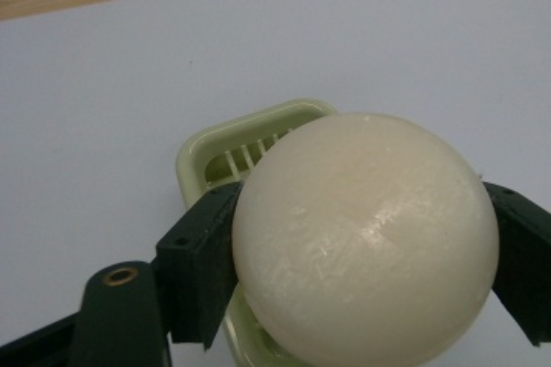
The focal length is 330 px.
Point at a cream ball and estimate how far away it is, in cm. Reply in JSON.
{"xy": [366, 233], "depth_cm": 6.7}
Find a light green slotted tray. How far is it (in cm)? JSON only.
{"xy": [222, 152], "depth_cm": 16.8}
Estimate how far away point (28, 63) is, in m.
0.22
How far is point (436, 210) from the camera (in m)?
0.07
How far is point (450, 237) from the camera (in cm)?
6.8
